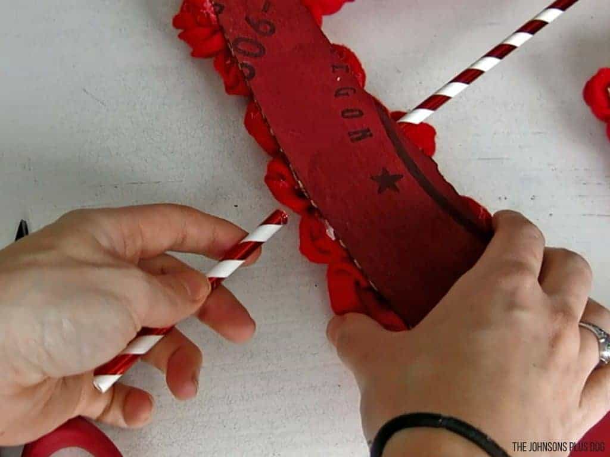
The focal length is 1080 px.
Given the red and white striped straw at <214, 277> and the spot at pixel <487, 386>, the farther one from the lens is the red and white striped straw at <214, 277>.
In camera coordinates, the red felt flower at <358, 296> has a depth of 41.2 cm.
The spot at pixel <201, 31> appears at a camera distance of 44.8 cm.
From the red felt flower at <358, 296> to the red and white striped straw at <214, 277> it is 5.5 cm.
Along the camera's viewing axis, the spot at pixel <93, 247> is 37.4 cm out.
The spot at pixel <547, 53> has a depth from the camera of 46.8 cm.
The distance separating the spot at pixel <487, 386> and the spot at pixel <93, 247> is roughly 14.2 cm.
